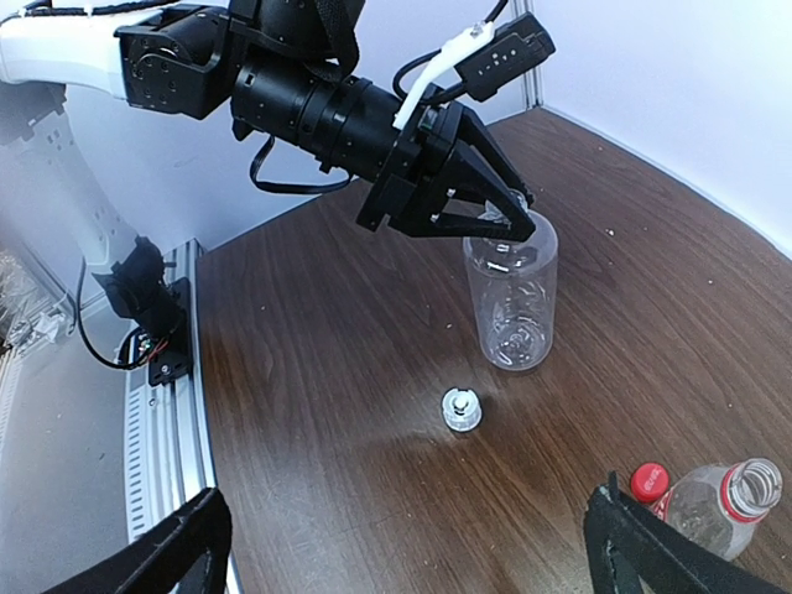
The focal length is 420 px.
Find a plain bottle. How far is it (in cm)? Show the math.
Pixel: (510, 303)
Endpoints: (468, 280), (556, 280)
Apparent size = 556 - 468 = 88 px
True size ≈ 6.8 cm
Depth = focal length × true size / apparent size = 420 × 6.8 / 88 = 32.5 cm
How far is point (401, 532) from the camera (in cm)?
30.2
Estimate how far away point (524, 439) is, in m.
0.33
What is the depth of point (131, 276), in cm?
43.0
